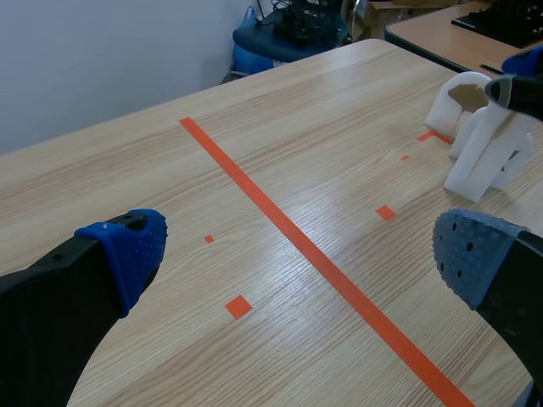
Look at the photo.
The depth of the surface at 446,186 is seventeen inches.
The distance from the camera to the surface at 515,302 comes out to three inches.
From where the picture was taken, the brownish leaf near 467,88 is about nineteen inches away.
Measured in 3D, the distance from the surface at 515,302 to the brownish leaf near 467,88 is nineteen inches.
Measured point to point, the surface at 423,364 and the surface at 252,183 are eleven inches apart.
